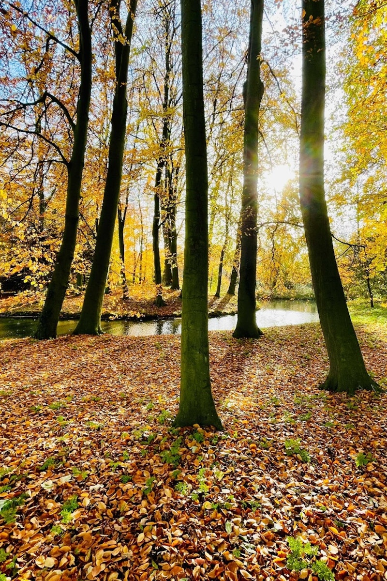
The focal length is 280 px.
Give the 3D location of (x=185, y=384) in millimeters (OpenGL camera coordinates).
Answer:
(-117, -1377, -4117)

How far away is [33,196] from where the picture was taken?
855 centimetres

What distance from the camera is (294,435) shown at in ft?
13.1

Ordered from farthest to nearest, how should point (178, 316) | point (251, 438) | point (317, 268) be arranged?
point (178, 316) → point (317, 268) → point (251, 438)

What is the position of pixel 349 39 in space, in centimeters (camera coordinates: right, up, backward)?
(314, 505, -566)

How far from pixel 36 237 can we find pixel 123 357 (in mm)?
6060

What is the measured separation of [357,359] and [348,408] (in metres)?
1.00

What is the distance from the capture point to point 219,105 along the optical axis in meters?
12.5

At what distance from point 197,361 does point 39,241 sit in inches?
408

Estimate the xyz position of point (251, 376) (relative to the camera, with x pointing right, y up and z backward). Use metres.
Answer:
(1.33, -1.98, -6.50)

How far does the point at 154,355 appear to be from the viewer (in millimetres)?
8188

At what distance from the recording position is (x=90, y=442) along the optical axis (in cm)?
378

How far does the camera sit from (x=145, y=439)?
3863 mm

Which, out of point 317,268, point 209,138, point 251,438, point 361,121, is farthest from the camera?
point 209,138

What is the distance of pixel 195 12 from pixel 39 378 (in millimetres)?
6949

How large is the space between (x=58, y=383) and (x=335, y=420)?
517 centimetres

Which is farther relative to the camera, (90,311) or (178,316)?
(178,316)

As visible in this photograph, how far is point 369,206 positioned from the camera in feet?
33.4

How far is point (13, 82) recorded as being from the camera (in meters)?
7.66

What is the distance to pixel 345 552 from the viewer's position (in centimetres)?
237

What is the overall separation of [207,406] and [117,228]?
75.8 feet

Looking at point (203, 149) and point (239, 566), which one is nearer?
point (239, 566)

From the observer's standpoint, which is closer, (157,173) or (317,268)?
(317,268)
